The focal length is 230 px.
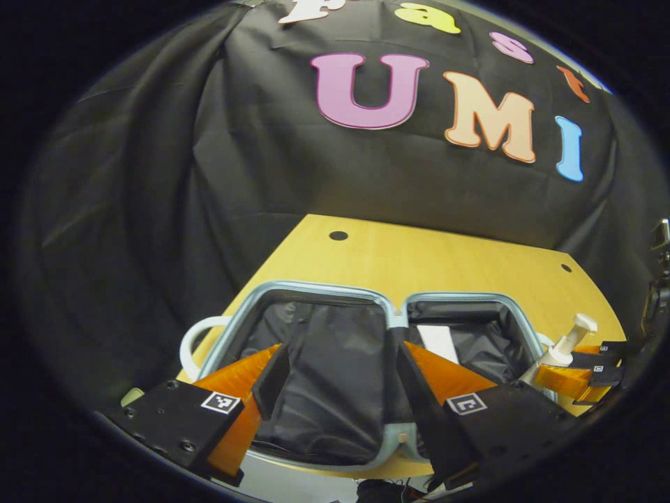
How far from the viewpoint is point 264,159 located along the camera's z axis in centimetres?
62.6

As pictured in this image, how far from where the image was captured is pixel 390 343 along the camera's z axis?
256 mm

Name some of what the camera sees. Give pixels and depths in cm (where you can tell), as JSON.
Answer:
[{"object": "white loop handle", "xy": [189, 341]}, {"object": "suitcase", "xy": [398, 318], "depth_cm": 28.4}]

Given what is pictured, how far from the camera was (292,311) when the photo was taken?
330mm

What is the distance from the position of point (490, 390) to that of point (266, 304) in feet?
1.07

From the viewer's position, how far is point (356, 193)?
26.07 inches

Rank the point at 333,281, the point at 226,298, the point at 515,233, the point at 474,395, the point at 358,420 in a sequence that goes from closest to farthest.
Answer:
1. the point at 474,395
2. the point at 358,420
3. the point at 333,281
4. the point at 515,233
5. the point at 226,298

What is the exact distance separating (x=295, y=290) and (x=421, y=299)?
0.638ft

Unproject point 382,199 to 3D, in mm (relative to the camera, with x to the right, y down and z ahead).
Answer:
(144, -183, 661)

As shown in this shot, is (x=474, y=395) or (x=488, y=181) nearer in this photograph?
(x=474, y=395)

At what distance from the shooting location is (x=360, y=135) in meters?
0.54

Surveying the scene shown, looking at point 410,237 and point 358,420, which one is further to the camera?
point 410,237

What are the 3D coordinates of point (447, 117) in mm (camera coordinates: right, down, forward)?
(299, -420, 448)

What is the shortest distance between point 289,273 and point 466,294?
0.35 meters

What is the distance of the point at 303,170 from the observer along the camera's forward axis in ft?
2.10

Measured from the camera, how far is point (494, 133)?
0.44m

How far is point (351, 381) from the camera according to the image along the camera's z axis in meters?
0.23

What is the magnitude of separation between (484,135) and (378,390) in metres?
0.72
